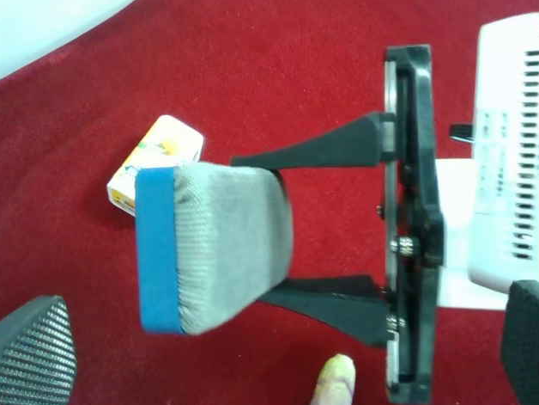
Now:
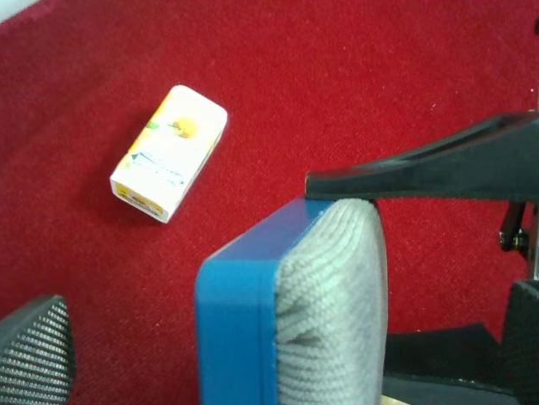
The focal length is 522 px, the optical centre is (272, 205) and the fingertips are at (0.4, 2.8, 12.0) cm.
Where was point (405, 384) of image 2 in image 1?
[299, 299]
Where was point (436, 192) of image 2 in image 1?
[309, 164]
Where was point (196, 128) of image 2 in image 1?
[177, 148]
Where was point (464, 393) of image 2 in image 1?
[336, 302]
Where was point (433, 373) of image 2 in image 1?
[318, 291]
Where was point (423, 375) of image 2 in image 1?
[310, 292]
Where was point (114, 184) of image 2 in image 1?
[110, 190]
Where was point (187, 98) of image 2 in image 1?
[171, 124]
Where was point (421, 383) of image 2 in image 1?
[309, 298]
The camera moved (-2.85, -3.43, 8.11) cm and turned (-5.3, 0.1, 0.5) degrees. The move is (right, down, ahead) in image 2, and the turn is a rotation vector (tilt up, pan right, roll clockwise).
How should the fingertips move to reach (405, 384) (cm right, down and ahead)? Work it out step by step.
Same point in image 1: (299, 299)
Lens distortion: small
Corrected for the turn = (299, 299) rotated by (5.3, -0.1, -0.5) degrees = (298, 250)
Parallax in y = 250 − 384 = -134 px
Pixels from centre = 250 − 205 = 45 px
Depth = (focal length × move down − pixels from centre × move ahead) ÷ parallax = (522 × (-3.43) − 45 × 8.11) ÷ (-134) = (-1790.46 − 364.95) ÷ (-134) = -2155.41 ÷ (-134) = 16.1 cm
Right of the camera = (x − centre x) × depth ÷ focal length = (405 − 272) × 16.1 ÷ 522 = 4.1 cm
Down from the camera = (y − centre y) × depth ÷ focal length = (384 − 205) × 16.1 ÷ 522 = 5.5 cm
From the fingertips = (right, down, depth) − fingertips = (4.1, 5.5, 16.1) − (0.4, 2.8, 12.0) = (3.7, 2.7, 4.1) cm
Between the fingers? no
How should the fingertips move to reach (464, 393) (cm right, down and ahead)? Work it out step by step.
Same point in image 1: (336, 302)
Lens distortion: small
Corrected for the turn = (336, 302) rotated by (5.3, -0.1, -0.5) degrees = (335, 252)
Parallax in y = 252 − 393 = -141 px
Pixels from centre = 252 − 205 = 47 px
Depth = (focal length × move down − pixels from centre × move ahead) ÷ parallax = (522 × (-3.43) − 47 × 8.11) ÷ (-141) = (-1790.46 − 381.17) ÷ (-141) = -2171.63 ÷ (-141) = 15.4 cm
Right of the camera = (x − centre x) × depth ÷ focal length = (464 − 272) × 15.4 ÷ 522 = 5.7 cm
Down from the camera = (y − centre y) × depth ÷ focal length = (393 − 205) × 15.4 ÷ 522 = 5.5 cm
From the fingertips = (right, down, depth) − fingertips = (5.7, 5.5, 15.4) − (0.4, 2.8, 12.0) = (5.3, 2.7, 3.4) cm
Between the fingers? no
